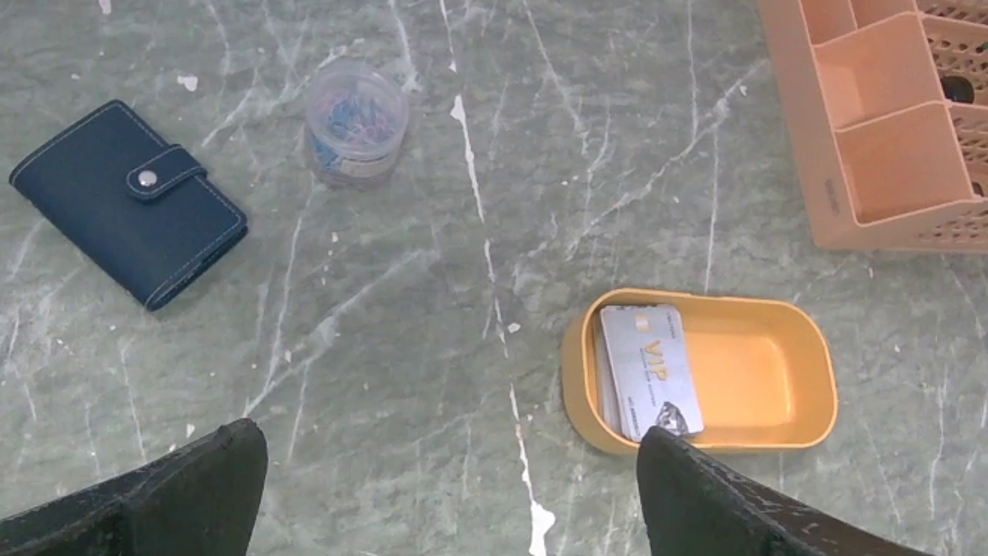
Operator: Tell me if the card holder seen at (114, 182) would slide into a 220mm opening without touching the sides.
A) Yes B) No
Robot: A
Operator: Which sits in front relative to the camera, the orange tray seen at (757, 352) or the card holder seen at (114, 182)?
A) the orange tray B) the card holder
Robot: B
Operator: How far is the card holder seen at (114, 182) to the orange tray seen at (757, 352)?
A) 914mm B) 437mm C) 302mm D) 632mm
Robot: B
